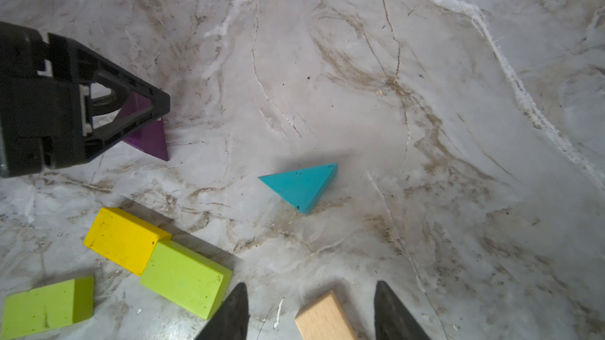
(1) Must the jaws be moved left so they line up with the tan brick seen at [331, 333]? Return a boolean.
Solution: false
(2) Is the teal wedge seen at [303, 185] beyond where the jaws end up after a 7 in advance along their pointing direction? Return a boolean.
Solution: false
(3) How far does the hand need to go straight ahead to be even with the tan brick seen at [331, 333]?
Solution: 0.024 m.
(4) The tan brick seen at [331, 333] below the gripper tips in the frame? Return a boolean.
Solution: True.
